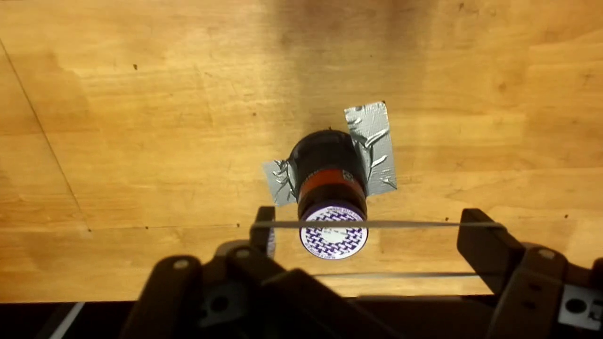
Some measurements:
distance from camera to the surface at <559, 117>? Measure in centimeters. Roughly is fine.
About 40 centimeters.
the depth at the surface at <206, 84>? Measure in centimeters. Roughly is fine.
Roughly 40 centimeters.
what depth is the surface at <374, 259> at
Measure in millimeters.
It's about 522 millimeters away.
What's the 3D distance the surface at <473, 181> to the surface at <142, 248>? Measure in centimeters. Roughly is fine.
Somewhere around 49 centimeters.
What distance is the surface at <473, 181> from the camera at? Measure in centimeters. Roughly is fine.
About 45 centimeters from the camera.
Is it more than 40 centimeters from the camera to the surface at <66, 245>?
yep
